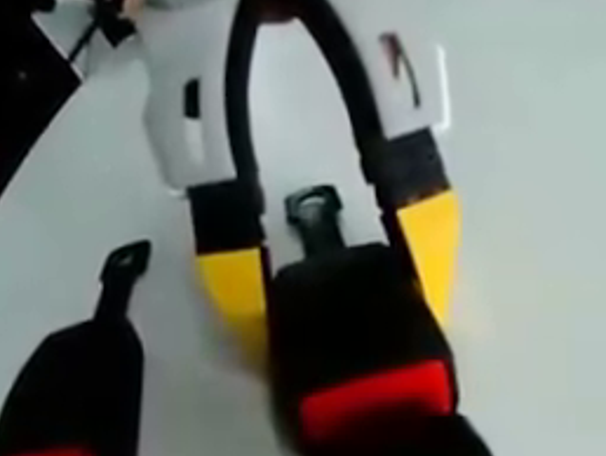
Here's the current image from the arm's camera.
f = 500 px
I'd like to know how much farther point [66, 222] is than point [179, 106] from where the camera is.
Answer: 18.3 cm.
I'd like to know how much farther point [76, 259] is than point [351, 1] from where the camera is.
Answer: 14.1 cm.
I'd like to know how much farther point [482, 31] is than point [275, 243] from where the camera is.
Answer: 30.9 cm.
Estimate depth: point [492, 38].
Answer: 52.1 cm.
How far apart are point [66, 222] and point [179, 106] in real space, point to point?
Answer: 22.8 cm.
How much distance lies between point [76, 259] and point [482, 31], point to point?
Answer: 51.4 cm.
